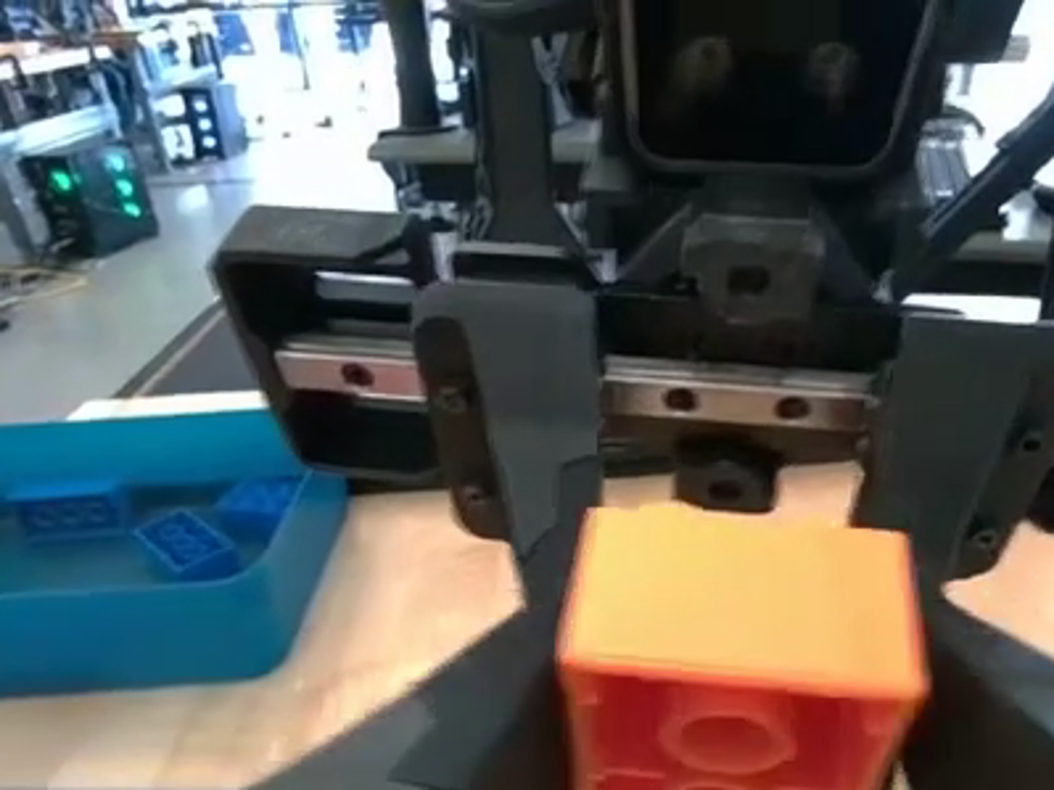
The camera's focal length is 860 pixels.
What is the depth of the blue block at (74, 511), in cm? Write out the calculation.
True size ≈ 6.8 cm
Endpoints: (17, 511), (128, 511)
Size in the image = 128 - 17 = 111 px
Depth = focal length × true size / size in the image = 860 × 6.8 / 111 = 52.7 cm
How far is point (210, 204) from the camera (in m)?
4.53
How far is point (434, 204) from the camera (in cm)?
97.3
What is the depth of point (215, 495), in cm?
56.2
